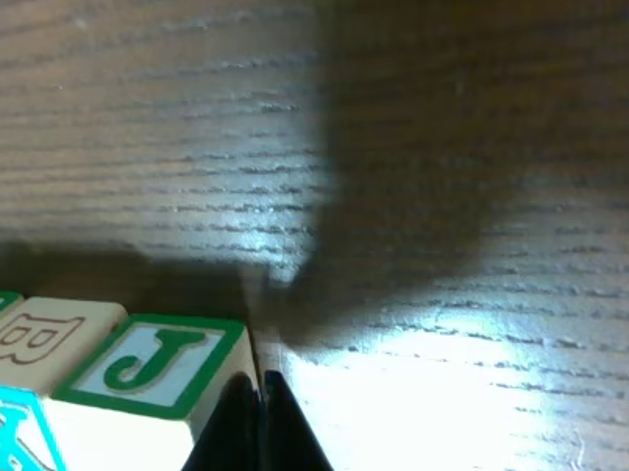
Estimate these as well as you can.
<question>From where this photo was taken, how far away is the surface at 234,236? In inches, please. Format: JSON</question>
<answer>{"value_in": 3.8}</answer>
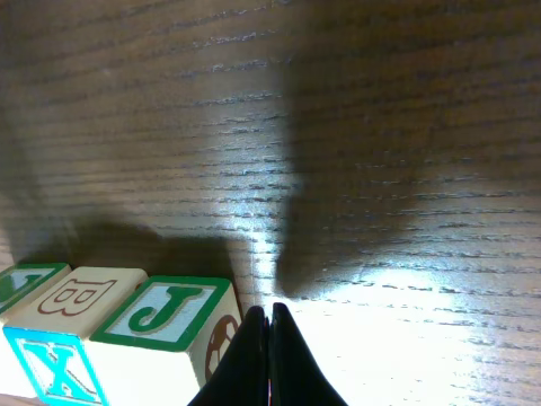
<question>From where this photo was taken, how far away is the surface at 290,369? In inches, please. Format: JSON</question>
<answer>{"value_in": 2.5}</answer>
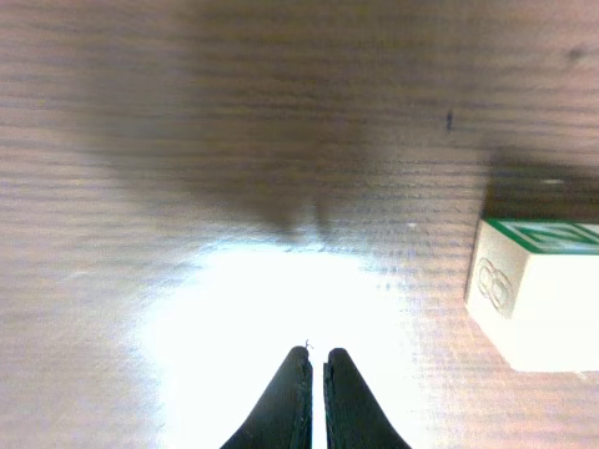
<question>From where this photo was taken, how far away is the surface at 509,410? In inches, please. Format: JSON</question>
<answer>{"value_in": 5.6}</answer>
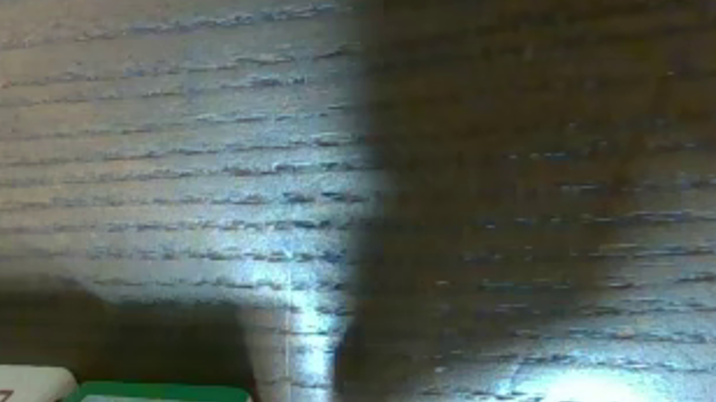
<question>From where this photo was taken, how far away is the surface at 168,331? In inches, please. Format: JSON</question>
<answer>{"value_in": 4.1}</answer>
